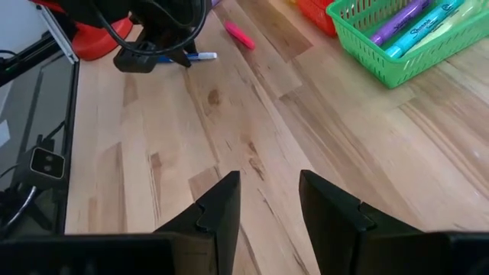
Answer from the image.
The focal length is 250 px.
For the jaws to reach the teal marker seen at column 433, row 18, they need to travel 18.8 centimetres right, 8.3 centimetres up and 19.6 centimetres forward.
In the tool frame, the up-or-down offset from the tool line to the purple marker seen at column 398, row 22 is 8.0 centimetres up.
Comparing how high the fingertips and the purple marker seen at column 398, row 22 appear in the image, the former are lower.
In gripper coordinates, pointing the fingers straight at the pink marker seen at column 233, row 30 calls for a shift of 3.6 centimetres left and 7.8 centimetres up.
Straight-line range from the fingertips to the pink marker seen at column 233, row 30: 34.9 centimetres.
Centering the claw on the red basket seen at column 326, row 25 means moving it 8.7 centimetres right and 7.9 centimetres up.
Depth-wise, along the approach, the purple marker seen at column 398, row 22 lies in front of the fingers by 21.1 centimetres.
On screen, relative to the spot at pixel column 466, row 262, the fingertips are higher.
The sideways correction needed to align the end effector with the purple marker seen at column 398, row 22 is 15.9 centimetres right.
